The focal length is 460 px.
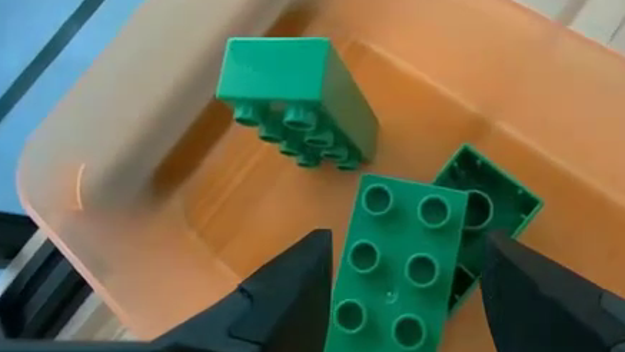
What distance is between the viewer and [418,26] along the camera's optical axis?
6.23 inches

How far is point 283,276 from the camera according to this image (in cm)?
8.0

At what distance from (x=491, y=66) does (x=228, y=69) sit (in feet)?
0.273

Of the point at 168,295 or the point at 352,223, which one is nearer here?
the point at 352,223

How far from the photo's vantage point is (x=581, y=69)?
110mm

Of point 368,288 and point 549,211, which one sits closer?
point 368,288

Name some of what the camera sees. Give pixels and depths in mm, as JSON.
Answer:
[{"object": "orange tub", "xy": [168, 126], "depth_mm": 190}, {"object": "green block", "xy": [389, 298], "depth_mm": 121}]

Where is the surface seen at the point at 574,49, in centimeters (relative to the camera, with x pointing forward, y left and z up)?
(10.5, -6.3, 3.1)

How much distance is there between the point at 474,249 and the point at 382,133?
0.205ft

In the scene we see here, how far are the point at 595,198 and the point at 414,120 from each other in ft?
0.233

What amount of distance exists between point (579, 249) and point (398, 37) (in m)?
0.101

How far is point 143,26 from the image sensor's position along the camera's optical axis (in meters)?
0.157

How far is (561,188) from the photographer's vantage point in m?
0.153

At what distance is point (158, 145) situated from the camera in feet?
0.629

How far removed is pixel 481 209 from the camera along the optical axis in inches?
5.50

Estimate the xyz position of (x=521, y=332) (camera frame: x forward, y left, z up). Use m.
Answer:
(0.080, -0.038, -0.029)

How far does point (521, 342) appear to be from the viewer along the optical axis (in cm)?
8.0

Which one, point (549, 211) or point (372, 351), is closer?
point (372, 351)
